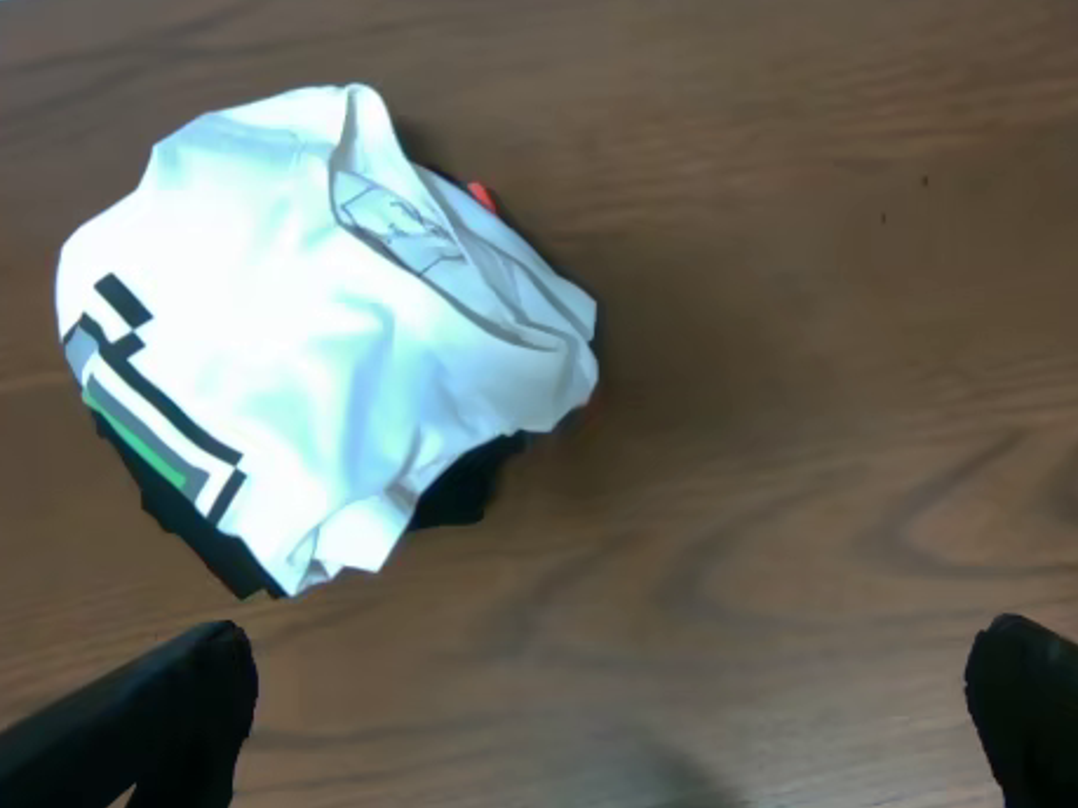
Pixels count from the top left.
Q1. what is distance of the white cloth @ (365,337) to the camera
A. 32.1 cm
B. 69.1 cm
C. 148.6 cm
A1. A

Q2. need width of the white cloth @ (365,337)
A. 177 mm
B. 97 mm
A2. A

